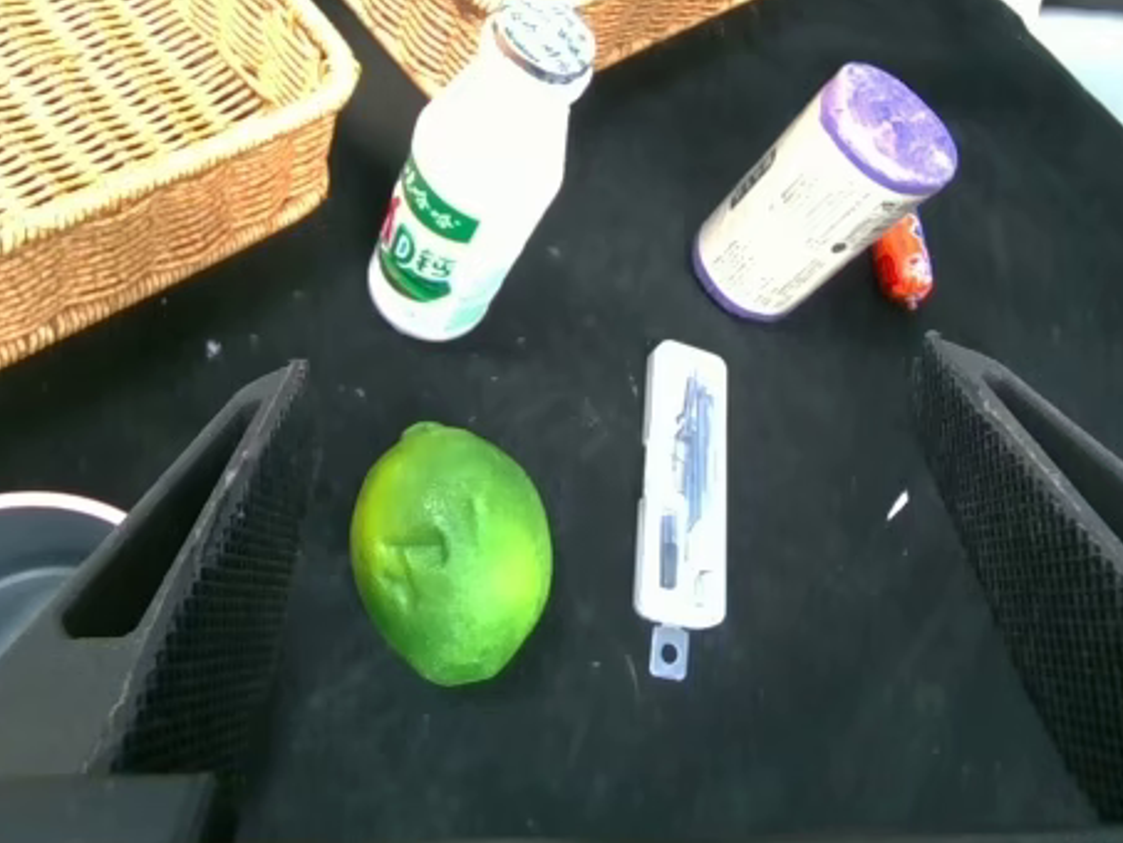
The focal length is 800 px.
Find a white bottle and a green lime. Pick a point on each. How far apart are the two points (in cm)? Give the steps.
White bottle: pixel (459, 182), depth ≈ 25.2 cm
Green lime: pixel (452, 556), depth ≈ 24.0 cm
Difference in the image plane ≈ 11.6 cm
Depth difference = 25.2 − 24.0 = 1.2 cm
Total distance = √(difference in the image plane² + depth difference²) = √(11.6² + 1.2²) = 11.7 cm
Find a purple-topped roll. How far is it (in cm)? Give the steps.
Position in the image: (819, 189)
Edge pixels: (718, 301), (919, 100)
Size in pixels = √((919 − 718)² + (301 − 100)²) = 284 px
Real size ≈ 12.3 cm
Depth = focal length × real size ÷ size in pixels = 800 × 12.3 ÷ 284 = 34.6 cm
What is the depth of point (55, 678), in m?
0.070
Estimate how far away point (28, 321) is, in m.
0.261
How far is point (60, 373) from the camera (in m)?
0.275
